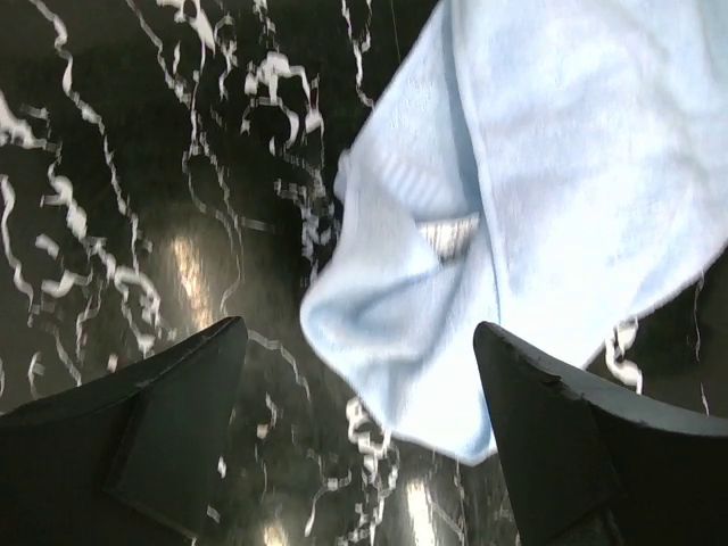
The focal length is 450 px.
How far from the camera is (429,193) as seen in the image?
233 millimetres

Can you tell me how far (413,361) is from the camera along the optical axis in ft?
0.752

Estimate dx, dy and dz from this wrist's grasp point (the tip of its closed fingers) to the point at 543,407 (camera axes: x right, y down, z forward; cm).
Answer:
(4.0, 0.9, -5.4)

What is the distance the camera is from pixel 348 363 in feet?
0.801

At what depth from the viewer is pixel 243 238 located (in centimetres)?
23.2

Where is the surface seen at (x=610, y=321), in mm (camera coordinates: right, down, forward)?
(134, 24, 242)

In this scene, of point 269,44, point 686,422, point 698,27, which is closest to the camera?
point 686,422

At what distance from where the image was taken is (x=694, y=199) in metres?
0.251

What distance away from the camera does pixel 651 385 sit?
29.0 centimetres

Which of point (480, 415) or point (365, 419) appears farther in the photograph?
point (365, 419)

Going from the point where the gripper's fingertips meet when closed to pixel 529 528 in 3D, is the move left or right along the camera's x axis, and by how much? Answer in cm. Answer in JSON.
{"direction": "right", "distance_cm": 4.0}

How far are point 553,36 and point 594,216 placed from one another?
92 mm

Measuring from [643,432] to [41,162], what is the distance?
0.843 feet

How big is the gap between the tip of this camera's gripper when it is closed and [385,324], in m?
0.080

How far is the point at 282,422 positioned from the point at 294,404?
1.3 cm

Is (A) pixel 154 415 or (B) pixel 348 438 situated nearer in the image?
(A) pixel 154 415

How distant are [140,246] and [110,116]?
6.3 cm

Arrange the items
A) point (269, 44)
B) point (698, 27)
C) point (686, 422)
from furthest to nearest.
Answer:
point (698, 27), point (269, 44), point (686, 422)

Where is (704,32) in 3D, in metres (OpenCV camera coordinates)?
(0.182, -0.131, 0.236)

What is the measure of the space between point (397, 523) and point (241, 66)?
284 mm

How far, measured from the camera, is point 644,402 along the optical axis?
0.083 metres

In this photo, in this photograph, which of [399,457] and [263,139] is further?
[399,457]

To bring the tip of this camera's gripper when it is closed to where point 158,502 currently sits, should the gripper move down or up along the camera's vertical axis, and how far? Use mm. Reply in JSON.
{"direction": "down", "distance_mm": 26}

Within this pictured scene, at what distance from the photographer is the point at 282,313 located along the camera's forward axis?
0.244 m

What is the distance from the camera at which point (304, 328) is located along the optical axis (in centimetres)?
23.3

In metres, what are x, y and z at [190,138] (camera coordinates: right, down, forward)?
(-0.086, -0.069, 0.217)

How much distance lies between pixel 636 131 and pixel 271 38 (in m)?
0.194
